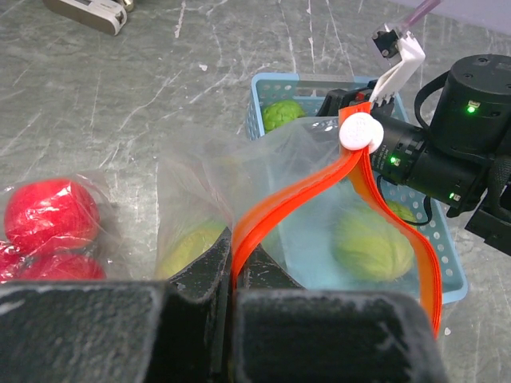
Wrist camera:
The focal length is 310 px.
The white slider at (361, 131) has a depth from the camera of 132mm.
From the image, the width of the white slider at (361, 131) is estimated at 18mm.
